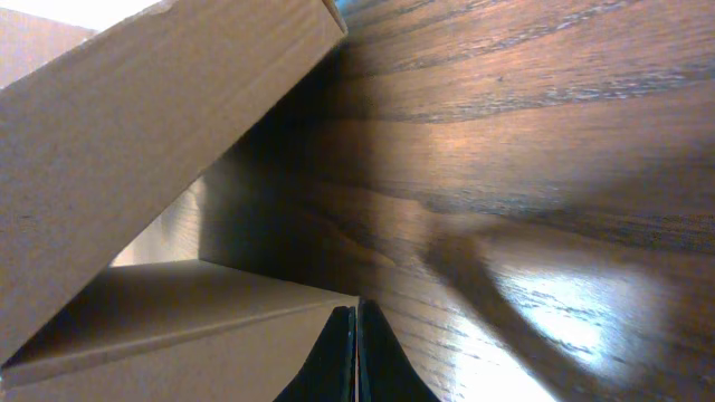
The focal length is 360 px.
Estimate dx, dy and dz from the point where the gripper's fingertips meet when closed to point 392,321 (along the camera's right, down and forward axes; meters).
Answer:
(0.013, 0.007, 0.029)

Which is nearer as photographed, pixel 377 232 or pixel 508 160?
pixel 508 160

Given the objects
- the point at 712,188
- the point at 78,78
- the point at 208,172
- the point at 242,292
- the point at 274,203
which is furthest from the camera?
the point at 208,172

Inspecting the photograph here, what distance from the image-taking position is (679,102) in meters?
0.066

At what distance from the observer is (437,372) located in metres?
0.109

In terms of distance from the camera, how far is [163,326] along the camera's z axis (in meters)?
0.109

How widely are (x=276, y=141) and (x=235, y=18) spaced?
0.081 meters

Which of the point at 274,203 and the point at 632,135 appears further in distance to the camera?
the point at 274,203

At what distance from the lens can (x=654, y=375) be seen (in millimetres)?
70

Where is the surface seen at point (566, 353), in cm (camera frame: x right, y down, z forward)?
(4.8, 3.5, 8.2)

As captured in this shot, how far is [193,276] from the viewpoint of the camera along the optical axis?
0.204m

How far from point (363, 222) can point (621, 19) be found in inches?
3.57

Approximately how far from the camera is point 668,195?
0.067 m

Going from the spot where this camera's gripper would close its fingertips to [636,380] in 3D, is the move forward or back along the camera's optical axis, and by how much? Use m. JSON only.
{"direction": "back", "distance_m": 0.023}

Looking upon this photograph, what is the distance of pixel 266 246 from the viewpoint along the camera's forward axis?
19.1cm

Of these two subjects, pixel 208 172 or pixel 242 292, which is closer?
pixel 242 292

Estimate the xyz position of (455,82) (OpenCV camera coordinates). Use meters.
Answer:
(0.028, -0.033, 0.102)

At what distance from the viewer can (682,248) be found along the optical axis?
0.066 metres

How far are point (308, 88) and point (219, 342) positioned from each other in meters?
0.105

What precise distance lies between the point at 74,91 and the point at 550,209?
0.114 meters

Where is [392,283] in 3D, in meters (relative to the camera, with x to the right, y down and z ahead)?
(0.013, 0.028, 0.123)

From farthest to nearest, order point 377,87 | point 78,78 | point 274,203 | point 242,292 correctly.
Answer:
point 274,203
point 242,292
point 377,87
point 78,78

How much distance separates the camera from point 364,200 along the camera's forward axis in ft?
0.432

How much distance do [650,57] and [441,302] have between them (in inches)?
2.99

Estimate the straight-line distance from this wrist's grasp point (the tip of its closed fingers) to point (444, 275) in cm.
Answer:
3.2

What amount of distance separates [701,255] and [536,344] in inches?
1.50

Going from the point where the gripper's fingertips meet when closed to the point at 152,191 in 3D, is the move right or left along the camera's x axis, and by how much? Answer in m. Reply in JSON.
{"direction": "left", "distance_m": 0.055}
